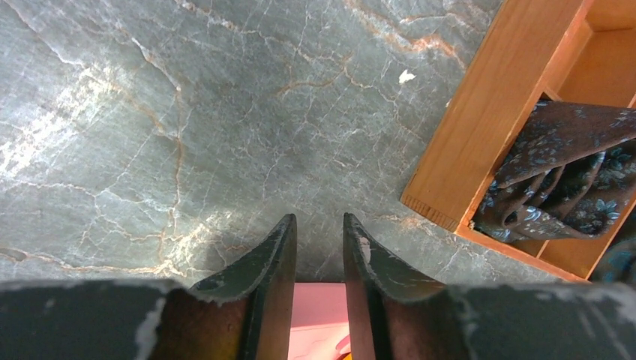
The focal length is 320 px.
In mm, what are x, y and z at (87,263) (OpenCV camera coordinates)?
(-107, 38, 146)

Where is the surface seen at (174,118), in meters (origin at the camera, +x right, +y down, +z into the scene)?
(-0.065, -0.028, 0.142)

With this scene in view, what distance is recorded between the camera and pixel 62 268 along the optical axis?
142 millimetres

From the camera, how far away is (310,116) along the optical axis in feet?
0.551

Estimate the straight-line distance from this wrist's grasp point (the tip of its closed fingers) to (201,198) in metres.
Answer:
0.059

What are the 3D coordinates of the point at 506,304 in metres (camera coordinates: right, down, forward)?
(0.018, 0.012, 0.032)

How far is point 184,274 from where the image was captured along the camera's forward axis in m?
0.167

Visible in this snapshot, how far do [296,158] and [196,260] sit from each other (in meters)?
0.074

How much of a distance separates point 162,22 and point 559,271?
288 millimetres

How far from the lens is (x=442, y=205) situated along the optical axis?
182 millimetres

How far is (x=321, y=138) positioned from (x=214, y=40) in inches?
2.71

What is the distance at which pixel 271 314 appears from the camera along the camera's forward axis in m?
0.077

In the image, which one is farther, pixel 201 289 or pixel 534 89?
pixel 534 89

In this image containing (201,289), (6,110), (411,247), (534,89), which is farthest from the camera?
(411,247)

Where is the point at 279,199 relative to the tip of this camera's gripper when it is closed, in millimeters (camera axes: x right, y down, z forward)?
(-22, -9, 26)

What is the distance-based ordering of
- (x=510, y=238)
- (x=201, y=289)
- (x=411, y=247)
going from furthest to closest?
(x=411, y=247), (x=510, y=238), (x=201, y=289)

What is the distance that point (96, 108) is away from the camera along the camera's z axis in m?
0.129

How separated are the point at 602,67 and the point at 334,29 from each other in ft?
0.641

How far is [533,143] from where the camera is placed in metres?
0.155

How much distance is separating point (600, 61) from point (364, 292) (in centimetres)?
25.7

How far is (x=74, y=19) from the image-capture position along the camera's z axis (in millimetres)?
118

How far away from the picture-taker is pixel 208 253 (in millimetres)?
169

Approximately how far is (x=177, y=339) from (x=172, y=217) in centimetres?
13.2

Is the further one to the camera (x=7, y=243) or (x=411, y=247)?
(x=411, y=247)

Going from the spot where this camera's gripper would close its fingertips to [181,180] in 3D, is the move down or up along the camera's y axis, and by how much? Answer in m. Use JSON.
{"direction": "up", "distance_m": 0.019}

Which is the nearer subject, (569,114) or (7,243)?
(7,243)

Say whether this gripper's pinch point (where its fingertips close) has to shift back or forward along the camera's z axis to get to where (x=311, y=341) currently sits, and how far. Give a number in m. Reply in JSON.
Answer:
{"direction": "forward", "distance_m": 0.020}
